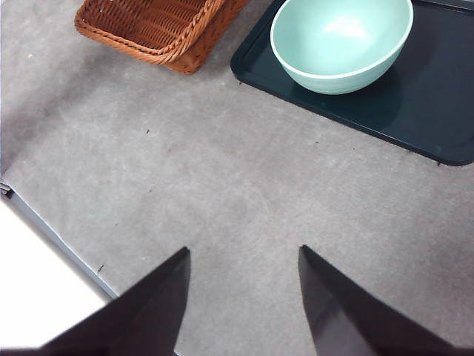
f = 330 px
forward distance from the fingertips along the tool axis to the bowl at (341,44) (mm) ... 268
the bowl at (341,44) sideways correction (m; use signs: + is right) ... 0.10
